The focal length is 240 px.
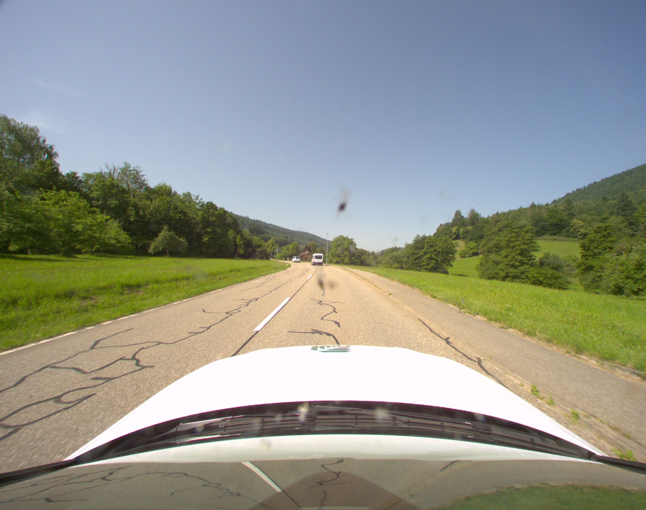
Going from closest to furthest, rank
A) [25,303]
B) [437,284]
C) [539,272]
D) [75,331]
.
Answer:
[75,331] < [25,303] < [437,284] < [539,272]

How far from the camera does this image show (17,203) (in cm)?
2005

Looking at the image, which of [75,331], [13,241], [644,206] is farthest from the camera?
[644,206]

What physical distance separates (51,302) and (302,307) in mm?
6592

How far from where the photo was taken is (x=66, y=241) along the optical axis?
27125mm

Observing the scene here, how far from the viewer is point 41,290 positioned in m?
6.54

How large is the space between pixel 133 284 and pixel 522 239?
9494 centimetres

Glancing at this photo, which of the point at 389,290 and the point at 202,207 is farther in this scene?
the point at 202,207

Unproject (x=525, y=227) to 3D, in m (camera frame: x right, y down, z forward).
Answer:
(60.17, -7.76, 73.59)

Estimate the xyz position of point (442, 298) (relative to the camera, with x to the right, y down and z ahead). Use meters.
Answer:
(3.91, 1.50, 8.24)

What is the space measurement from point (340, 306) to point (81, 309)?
23.0 ft

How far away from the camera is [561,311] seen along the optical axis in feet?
19.2

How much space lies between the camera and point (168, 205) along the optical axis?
57240 mm

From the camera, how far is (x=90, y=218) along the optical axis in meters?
26.8

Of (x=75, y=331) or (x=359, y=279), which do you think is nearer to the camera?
(x=75, y=331)

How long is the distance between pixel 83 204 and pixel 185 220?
31.6m

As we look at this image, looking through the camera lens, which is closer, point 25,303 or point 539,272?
point 25,303

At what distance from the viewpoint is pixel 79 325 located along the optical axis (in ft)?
17.3

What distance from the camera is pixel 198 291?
10036 mm

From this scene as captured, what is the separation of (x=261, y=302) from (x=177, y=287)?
17.1 ft

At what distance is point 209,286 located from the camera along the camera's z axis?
1204 centimetres

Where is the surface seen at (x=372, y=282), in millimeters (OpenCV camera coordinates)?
(2485, 1555, 13286)

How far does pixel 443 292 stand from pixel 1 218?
29.7 meters
